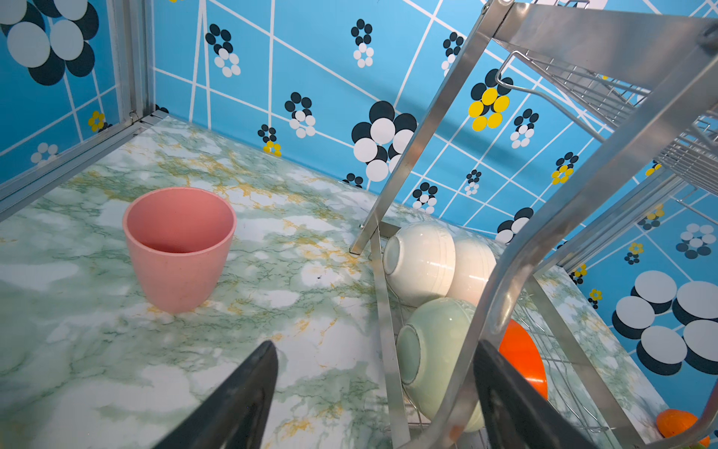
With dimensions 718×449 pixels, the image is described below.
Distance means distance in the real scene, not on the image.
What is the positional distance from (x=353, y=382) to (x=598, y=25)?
36.1cm

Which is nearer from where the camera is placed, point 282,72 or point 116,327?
point 116,327

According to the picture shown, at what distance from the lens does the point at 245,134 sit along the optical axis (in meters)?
0.539

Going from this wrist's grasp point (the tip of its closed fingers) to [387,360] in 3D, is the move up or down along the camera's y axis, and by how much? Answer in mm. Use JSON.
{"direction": "down", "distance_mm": 103}

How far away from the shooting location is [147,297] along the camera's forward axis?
9.64 inches

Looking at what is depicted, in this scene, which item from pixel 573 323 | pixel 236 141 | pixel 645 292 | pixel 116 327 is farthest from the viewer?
pixel 645 292

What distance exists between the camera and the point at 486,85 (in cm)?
54.4

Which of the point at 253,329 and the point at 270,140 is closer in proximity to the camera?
the point at 253,329

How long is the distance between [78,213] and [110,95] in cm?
26.6

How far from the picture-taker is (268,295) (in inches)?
12.59

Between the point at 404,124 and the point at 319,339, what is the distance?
44.8 cm

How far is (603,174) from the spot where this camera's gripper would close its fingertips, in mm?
133

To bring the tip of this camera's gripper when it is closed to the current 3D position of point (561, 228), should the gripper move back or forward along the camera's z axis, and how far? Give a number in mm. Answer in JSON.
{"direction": "forward", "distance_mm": 42}

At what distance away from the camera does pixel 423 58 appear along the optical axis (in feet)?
1.647

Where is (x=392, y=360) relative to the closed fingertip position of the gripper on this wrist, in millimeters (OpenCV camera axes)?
(23, 99, 173)

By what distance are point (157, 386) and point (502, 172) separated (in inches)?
29.27

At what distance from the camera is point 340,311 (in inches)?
13.81

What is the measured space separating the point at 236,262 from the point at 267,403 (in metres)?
0.278

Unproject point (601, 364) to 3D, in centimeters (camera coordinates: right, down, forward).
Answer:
(50.6, 31.5, 55.0)

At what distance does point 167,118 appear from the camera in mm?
483

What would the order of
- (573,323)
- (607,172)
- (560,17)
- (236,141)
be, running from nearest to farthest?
(607,172), (560,17), (236,141), (573,323)

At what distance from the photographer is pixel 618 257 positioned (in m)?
0.784

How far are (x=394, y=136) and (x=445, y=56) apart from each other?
0.584ft

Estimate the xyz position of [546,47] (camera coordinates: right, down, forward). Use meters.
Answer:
(0.135, -0.117, 0.192)

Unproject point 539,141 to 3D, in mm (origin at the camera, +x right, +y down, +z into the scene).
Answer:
(427, -164, 634)

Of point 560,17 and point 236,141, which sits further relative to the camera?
point 236,141

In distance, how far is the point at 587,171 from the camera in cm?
12.4
